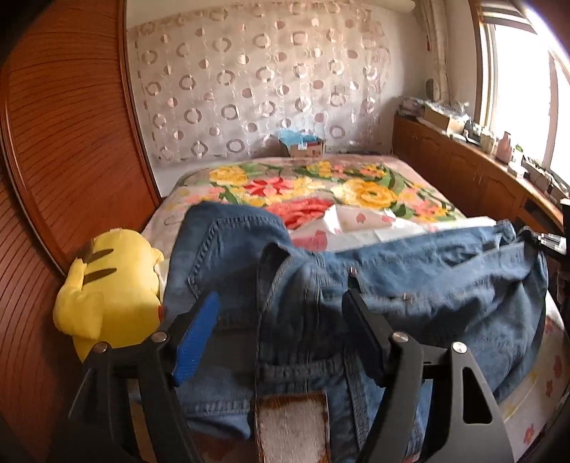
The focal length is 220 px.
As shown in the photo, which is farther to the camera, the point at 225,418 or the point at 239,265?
the point at 239,265

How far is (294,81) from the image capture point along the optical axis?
141.9cm

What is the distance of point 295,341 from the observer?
146 millimetres

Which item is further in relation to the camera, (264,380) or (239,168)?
(239,168)

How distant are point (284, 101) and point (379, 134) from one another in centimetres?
91.5

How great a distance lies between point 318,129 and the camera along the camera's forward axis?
5.539 feet

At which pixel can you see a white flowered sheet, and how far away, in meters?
(356, 224), 0.654 meters

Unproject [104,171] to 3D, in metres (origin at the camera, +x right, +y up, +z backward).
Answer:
(-0.617, 0.239, -0.565)

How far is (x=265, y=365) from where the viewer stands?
138mm

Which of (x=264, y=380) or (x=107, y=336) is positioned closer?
(x=264, y=380)

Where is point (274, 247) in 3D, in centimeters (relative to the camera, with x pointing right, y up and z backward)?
(-0.5, -0.8, -20.6)

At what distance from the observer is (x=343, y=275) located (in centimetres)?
24.6

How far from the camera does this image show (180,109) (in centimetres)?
141.4

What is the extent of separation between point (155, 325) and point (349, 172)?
1086 millimetres

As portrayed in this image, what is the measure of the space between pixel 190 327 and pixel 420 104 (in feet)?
6.72

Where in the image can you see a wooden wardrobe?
[60,150]

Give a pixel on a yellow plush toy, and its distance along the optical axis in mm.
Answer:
(110, 289), 327 mm

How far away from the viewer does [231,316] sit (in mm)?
183

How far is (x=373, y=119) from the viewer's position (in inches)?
63.98

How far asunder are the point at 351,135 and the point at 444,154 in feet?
2.72
